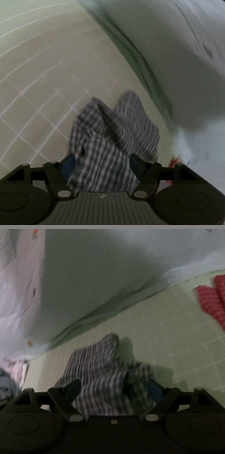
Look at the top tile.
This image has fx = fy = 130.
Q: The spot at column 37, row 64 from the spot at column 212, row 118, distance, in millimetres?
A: About 506 mm apart.
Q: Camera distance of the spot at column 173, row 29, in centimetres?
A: Close to 22.1 cm.
